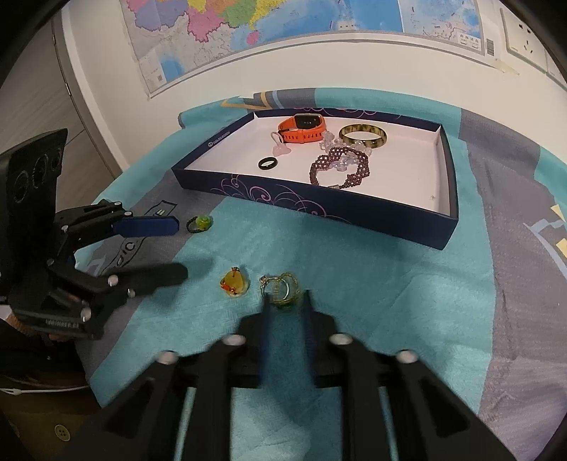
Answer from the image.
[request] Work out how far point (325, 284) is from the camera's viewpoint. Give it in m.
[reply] 0.134 metres or so.
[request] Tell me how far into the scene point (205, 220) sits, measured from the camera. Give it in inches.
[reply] I'd say 7.4 inches.
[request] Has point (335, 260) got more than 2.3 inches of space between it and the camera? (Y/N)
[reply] Y
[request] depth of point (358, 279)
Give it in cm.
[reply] Roughly 13.0 centimetres.
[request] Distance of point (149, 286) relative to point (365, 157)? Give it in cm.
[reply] Around 20.9 centimetres.
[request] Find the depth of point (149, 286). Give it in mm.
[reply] 112 millimetres or so.
